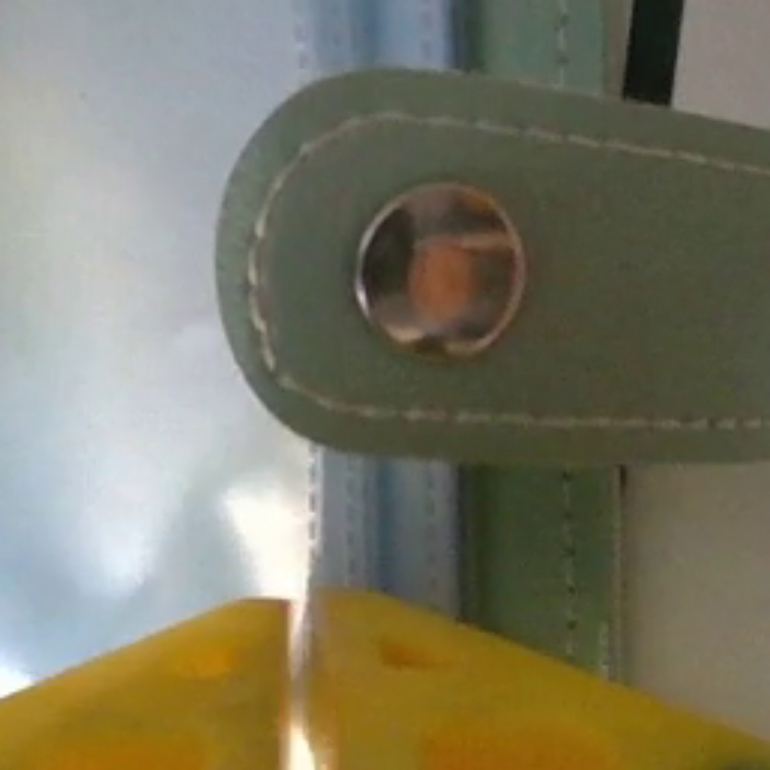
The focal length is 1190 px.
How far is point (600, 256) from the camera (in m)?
0.073
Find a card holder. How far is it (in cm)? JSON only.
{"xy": [73, 94], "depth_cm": 10.4}
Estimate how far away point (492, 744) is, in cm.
7.0
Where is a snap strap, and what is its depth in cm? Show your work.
Position in the image: (519, 274)
Endpoints: (496, 459), (517, 85)
Apparent size = √((517 - 496)² + (459 - 85)²) = 375 px
Real size ≈ 2.3 cm
Distance = focal length × real size / apparent size = 1190 × 2.3 / 375 = 7.3 cm
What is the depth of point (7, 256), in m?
0.108
